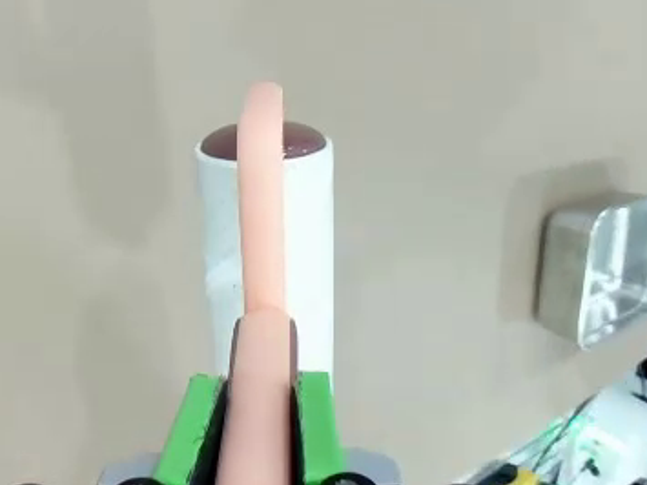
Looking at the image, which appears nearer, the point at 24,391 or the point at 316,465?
the point at 316,465

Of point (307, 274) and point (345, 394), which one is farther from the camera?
point (345, 394)

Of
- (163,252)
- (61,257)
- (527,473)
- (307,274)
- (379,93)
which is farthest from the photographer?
(527,473)

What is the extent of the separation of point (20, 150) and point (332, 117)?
187 millimetres

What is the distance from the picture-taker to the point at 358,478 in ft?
0.36

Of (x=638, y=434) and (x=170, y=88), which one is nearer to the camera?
(x=170, y=88)

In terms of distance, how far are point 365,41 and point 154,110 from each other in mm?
148

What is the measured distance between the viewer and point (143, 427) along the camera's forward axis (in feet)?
1.18

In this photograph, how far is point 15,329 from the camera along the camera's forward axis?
302 millimetres

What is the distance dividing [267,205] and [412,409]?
37.4cm

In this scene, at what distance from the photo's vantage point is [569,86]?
1.825 ft

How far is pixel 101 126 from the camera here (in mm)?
308

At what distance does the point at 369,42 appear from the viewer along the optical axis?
0.40 m

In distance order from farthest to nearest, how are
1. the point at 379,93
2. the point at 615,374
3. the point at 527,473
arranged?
1. the point at 527,473
2. the point at 615,374
3. the point at 379,93

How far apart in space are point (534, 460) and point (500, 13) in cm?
74.2

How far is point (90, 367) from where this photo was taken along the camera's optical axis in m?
0.33

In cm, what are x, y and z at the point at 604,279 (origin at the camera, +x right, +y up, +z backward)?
(29.5, -3.9, -65.3)

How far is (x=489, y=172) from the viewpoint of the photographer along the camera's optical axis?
503 mm

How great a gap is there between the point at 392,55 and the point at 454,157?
96 millimetres

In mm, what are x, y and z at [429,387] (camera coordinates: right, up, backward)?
(85, -114, -514)

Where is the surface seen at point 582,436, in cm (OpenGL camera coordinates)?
(44.1, -32.3, -102.8)

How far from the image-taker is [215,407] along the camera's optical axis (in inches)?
5.51

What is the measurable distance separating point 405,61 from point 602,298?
370mm
